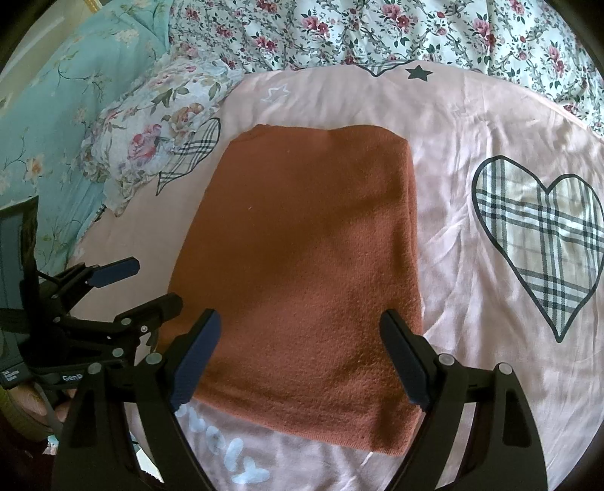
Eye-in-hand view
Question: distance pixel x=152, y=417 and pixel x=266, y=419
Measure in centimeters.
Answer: 12.8cm

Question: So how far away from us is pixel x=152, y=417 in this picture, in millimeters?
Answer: 42mm

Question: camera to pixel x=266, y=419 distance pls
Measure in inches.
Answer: 5.5in

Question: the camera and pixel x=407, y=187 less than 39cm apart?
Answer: yep

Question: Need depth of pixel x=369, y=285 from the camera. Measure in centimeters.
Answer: 15.4cm

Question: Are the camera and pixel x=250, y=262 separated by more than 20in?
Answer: nope

